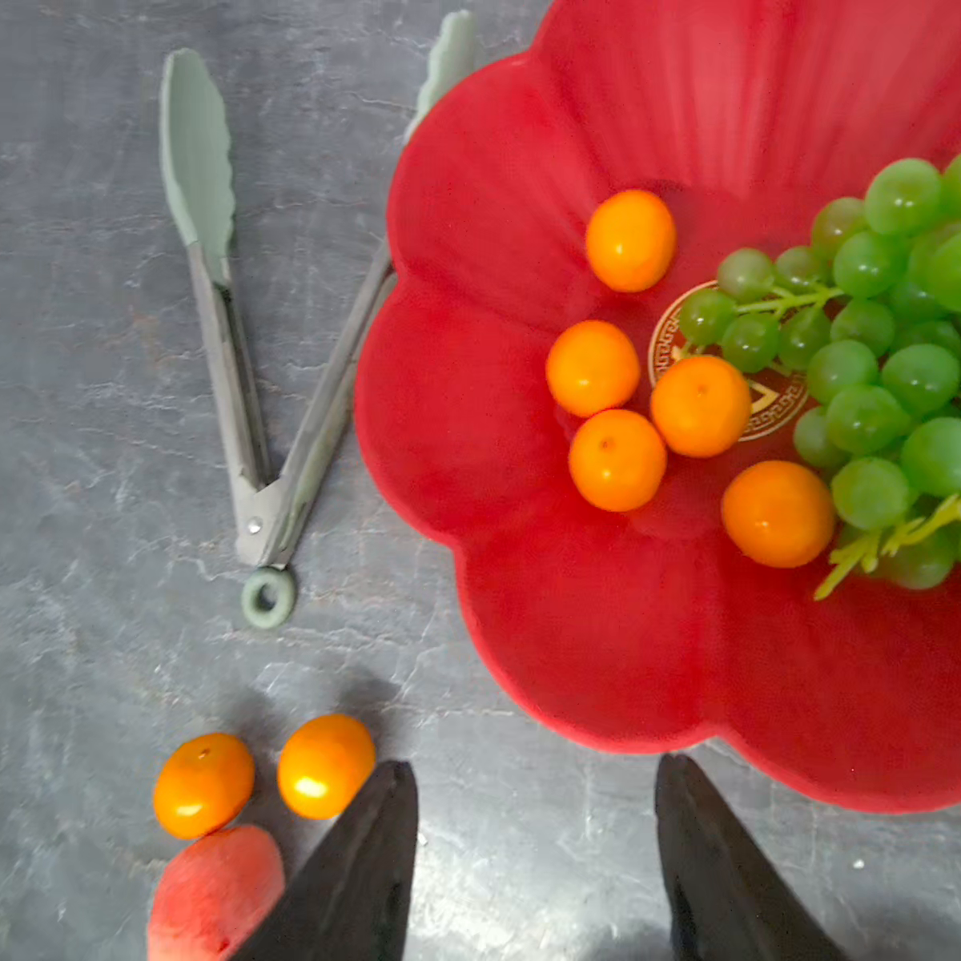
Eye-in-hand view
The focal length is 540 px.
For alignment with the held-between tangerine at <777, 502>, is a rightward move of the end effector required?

Yes.

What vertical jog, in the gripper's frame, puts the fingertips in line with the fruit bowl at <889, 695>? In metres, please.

It's 0.030 metres down in the gripper's frame.

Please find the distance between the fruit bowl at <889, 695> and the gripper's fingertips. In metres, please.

Around 0.114 metres, I'd say.

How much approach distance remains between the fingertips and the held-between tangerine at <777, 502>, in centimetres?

8.1 centimetres in the pointing direction.

